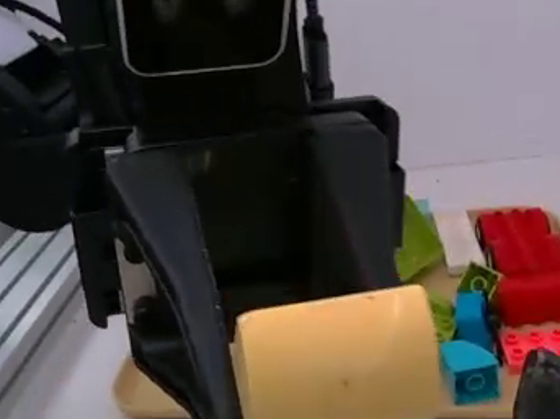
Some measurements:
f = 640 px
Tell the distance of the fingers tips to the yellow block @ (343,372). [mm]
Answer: Something like 17mm.
